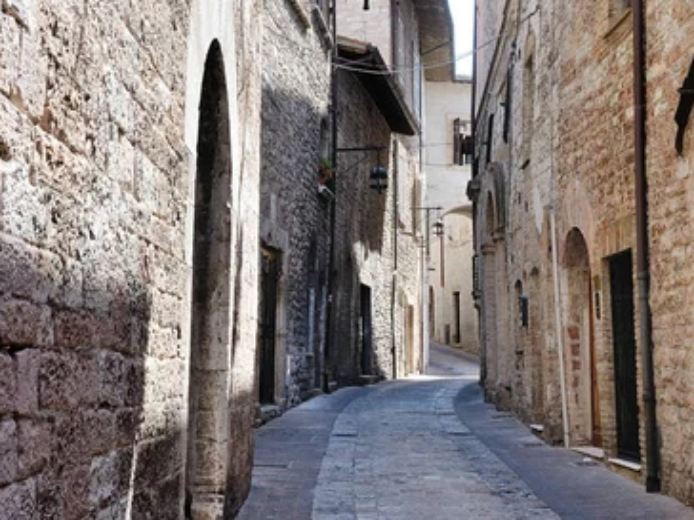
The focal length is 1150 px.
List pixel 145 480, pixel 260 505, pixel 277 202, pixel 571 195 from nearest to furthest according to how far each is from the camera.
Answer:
pixel 145 480 → pixel 260 505 → pixel 571 195 → pixel 277 202

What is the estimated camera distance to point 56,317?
3.05m

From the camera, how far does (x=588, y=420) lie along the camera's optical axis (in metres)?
11.1

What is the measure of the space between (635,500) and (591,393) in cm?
323

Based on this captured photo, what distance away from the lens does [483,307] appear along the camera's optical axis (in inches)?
755

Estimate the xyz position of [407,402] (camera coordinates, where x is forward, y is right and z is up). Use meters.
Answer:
(17.29, 0.91, -2.15)

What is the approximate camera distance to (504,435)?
12651mm

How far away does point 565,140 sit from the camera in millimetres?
11203

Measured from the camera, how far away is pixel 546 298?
1200cm

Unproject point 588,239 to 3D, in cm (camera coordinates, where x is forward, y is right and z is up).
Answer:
(1031, 219, 19)

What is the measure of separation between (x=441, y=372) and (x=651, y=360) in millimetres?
22859

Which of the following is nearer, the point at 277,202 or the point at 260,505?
the point at 260,505

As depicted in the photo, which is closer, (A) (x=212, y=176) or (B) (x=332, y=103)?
(A) (x=212, y=176)

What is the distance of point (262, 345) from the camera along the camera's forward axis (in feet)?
45.8

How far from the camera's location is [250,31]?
7324 millimetres

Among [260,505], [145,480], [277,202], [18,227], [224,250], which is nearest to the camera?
[18,227]

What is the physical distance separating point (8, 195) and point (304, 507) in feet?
17.0

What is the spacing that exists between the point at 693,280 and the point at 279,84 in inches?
289

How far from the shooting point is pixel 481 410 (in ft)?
53.7

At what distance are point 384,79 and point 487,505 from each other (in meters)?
14.4

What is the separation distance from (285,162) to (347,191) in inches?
238

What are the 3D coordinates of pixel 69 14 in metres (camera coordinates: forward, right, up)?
(3.02, -0.71, 0.64)

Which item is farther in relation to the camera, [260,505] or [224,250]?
[260,505]
